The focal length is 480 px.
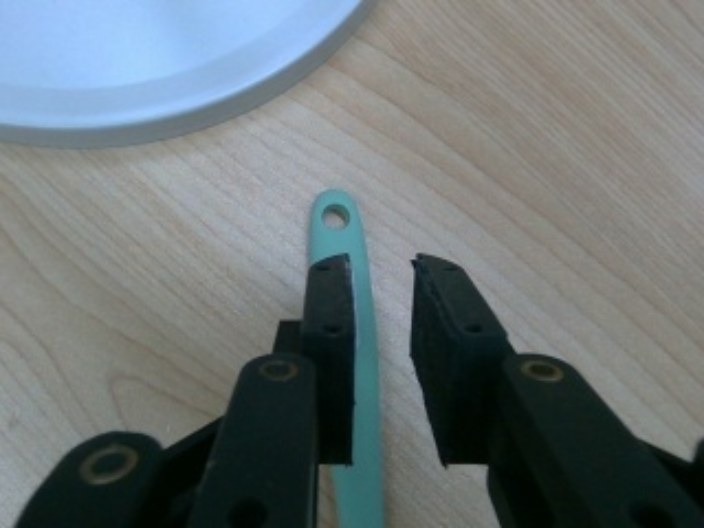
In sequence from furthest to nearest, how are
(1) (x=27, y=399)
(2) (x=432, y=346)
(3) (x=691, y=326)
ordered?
(3) (x=691, y=326)
(1) (x=27, y=399)
(2) (x=432, y=346)

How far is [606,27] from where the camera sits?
0.17m

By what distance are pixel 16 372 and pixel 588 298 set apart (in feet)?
0.55

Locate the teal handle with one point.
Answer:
(364, 364)

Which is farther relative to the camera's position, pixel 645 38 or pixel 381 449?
pixel 645 38

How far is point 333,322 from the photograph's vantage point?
0.08 m

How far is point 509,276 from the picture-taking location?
0.15 meters

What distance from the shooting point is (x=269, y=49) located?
139 millimetres

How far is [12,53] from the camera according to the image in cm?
13.0

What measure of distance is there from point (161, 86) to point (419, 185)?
8.0cm

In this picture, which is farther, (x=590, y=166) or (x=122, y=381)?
(x=590, y=166)

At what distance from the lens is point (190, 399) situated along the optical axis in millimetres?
131

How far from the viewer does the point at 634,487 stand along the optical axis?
5.0 centimetres

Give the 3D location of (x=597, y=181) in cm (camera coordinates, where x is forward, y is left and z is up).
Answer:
(15.6, -8.0, 2.7)

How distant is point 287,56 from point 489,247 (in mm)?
83

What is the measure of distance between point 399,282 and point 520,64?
0.279 ft

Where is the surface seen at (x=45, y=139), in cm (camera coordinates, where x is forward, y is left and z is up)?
(13.3, 8.7, 3.5)

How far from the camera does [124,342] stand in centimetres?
13.1
